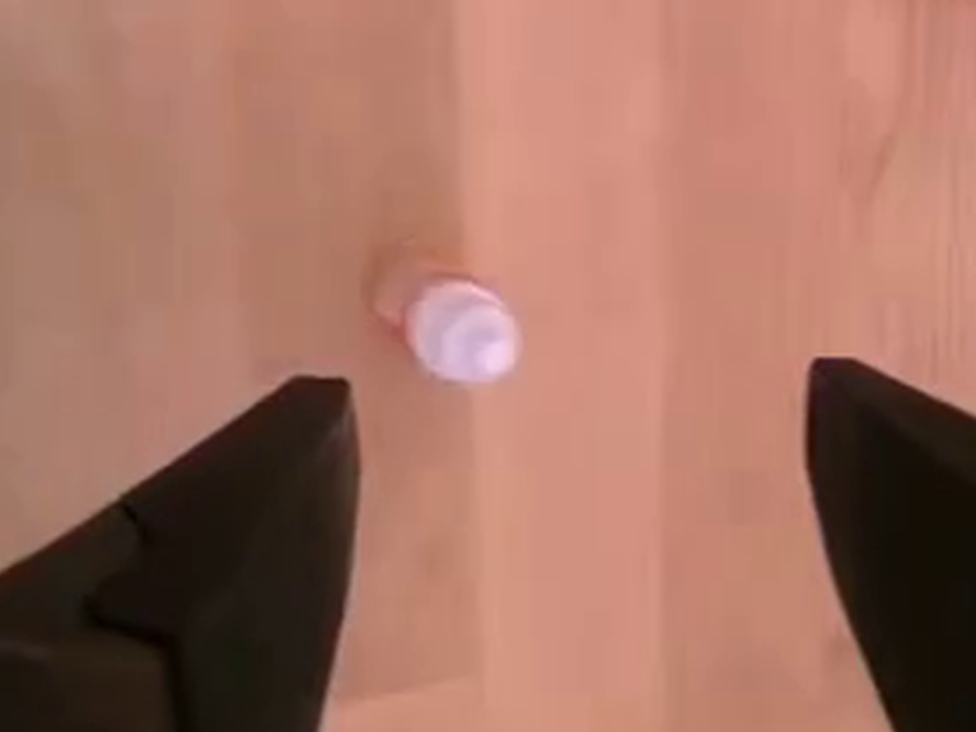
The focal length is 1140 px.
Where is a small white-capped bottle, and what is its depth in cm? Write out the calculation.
Pixel: (453, 320)
Edges: (425, 367), (469, 279)
Apparent size = √((469 − 425)² + (367 − 279)²) = 98 px
Actual size ≈ 1.9 cm
Distance = focal length × actual size / apparent size = 1140 × 1.9 / 98 = 22.1 cm
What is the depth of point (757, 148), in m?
0.264
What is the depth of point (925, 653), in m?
0.083
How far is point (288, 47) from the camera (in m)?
0.224
